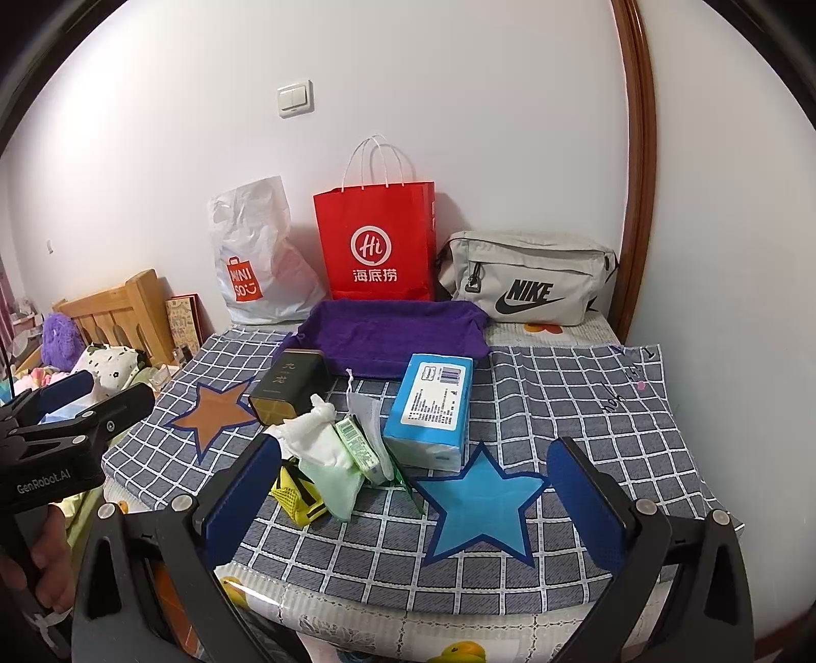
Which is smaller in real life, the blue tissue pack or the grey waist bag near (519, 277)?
The blue tissue pack

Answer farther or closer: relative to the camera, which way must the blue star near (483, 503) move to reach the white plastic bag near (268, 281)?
Farther

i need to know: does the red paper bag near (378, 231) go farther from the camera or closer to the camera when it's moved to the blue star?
Closer

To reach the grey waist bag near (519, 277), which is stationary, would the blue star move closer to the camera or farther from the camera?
Farther

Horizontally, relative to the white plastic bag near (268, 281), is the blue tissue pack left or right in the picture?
Right

